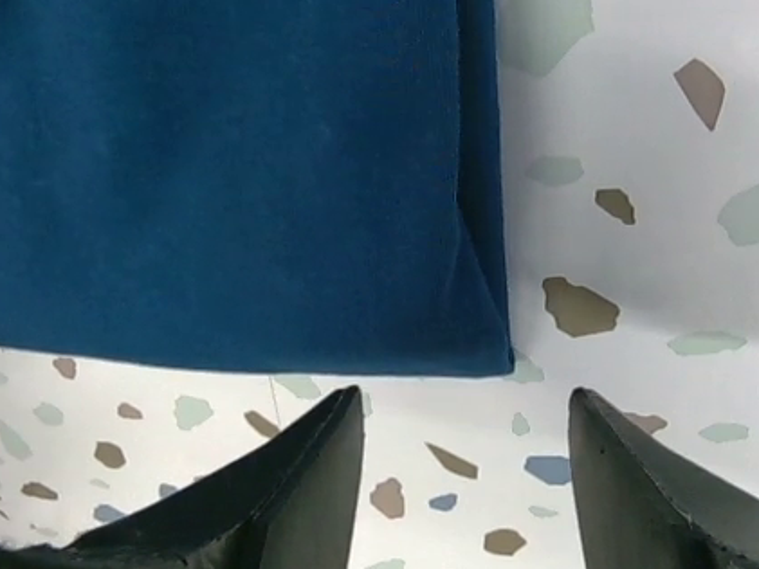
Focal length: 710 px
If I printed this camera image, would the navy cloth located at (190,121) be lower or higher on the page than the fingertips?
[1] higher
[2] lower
[1]
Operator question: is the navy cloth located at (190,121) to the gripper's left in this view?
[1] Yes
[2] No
[1]
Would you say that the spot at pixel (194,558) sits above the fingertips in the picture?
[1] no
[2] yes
[1]
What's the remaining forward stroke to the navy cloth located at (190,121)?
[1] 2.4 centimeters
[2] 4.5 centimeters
[2]
